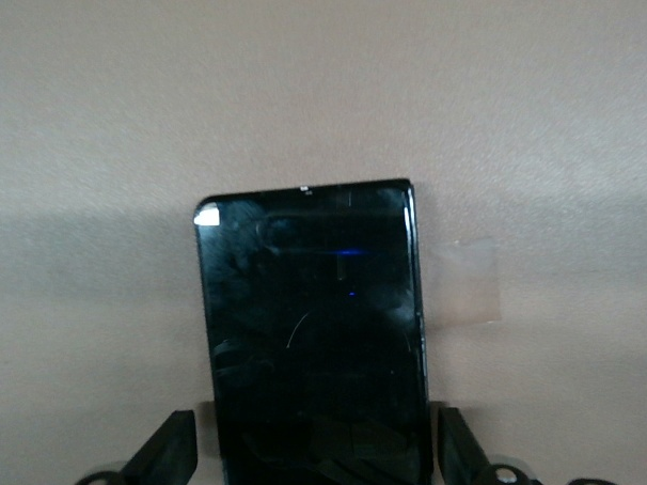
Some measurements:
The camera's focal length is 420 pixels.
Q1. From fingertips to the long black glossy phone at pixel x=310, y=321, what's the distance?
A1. about 2.0 in

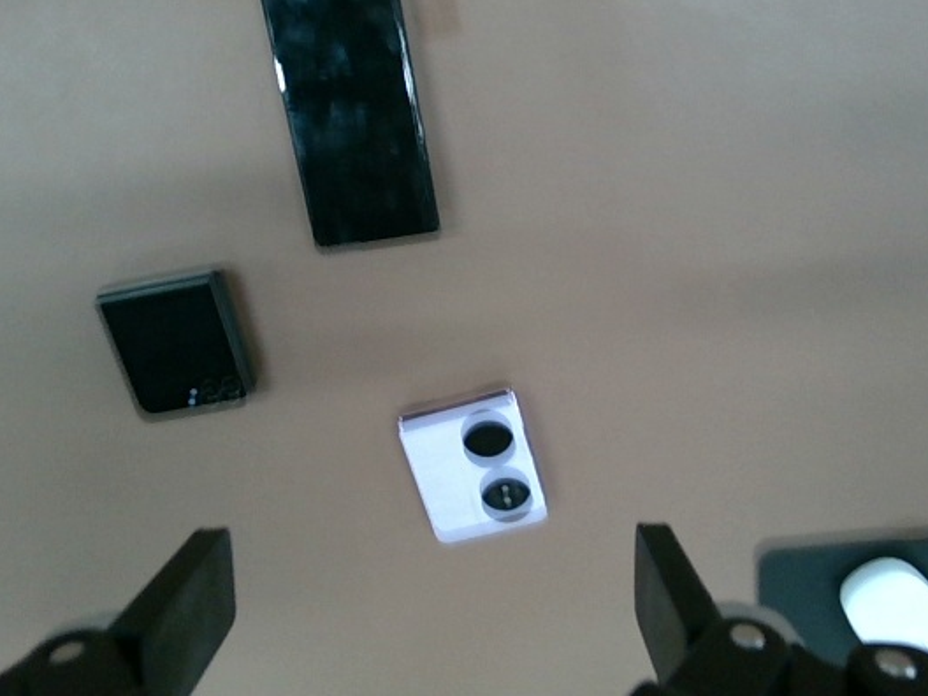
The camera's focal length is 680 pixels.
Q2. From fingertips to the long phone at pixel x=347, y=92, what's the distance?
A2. about 10.8 in

